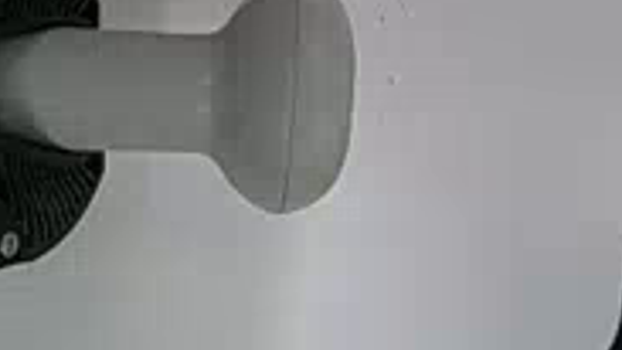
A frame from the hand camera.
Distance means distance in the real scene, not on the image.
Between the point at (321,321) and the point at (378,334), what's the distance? 38 mm
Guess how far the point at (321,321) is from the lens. 356 mm
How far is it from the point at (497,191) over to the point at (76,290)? 225 mm
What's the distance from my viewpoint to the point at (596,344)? 485 mm
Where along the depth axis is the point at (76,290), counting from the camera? 287 mm
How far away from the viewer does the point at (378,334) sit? 378 mm
